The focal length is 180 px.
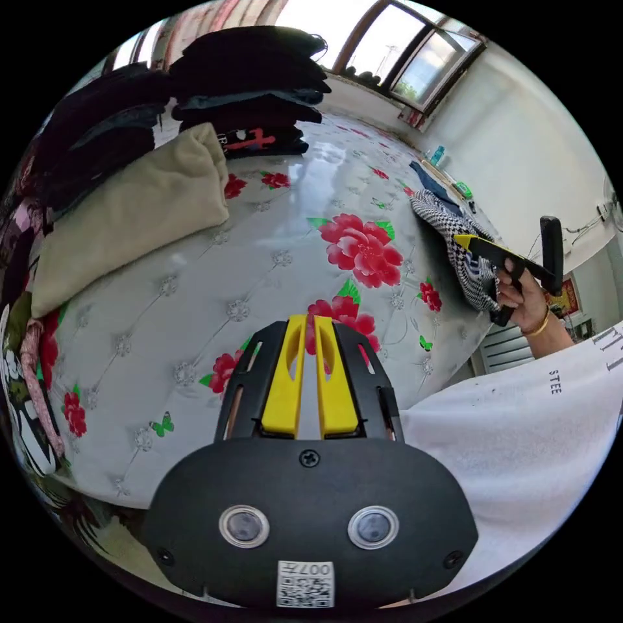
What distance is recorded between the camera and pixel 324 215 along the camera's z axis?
0.34 meters

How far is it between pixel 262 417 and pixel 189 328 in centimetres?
19.9

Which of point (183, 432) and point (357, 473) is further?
point (183, 432)

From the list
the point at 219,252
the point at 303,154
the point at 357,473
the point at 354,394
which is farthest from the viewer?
the point at 303,154

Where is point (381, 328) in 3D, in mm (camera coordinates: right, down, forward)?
(110, 17, 285)

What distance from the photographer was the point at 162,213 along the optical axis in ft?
0.66

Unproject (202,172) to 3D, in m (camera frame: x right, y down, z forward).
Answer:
(-0.207, -0.270, 0.240)

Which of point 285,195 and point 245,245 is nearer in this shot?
point 245,245

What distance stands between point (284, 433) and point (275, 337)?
0.05 metres

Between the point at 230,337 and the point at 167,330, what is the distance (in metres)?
0.09

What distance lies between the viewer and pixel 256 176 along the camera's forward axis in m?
0.34

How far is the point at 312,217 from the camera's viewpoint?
0.33 m

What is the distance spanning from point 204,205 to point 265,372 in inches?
11.11

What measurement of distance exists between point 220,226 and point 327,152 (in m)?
0.52

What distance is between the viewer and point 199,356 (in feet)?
0.65

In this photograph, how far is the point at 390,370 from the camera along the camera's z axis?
26.2 centimetres

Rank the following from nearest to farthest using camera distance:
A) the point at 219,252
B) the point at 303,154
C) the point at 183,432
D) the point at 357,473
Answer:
the point at 357,473
the point at 183,432
the point at 219,252
the point at 303,154

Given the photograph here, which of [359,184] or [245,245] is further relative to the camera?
[359,184]

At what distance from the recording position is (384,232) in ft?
1.25

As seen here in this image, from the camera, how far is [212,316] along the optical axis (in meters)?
0.22

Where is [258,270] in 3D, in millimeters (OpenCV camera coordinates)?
(-81, -68, 258)

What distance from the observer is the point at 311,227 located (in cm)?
31.8

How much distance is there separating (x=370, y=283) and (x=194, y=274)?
285 millimetres
